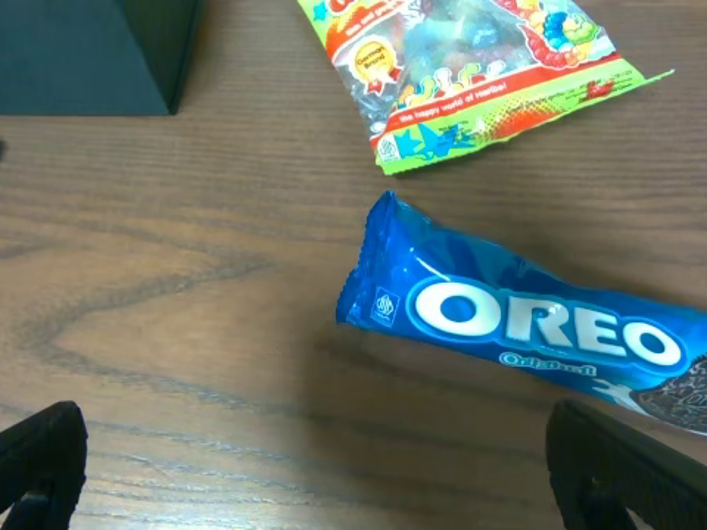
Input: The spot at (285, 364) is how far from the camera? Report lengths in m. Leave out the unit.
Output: 0.203
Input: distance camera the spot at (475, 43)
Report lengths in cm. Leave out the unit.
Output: 24.1
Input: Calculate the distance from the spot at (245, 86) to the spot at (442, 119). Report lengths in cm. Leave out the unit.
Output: 11.2
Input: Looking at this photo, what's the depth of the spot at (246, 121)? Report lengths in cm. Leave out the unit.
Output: 25.3
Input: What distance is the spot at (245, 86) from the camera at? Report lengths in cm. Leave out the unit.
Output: 26.2
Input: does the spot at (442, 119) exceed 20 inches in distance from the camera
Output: no
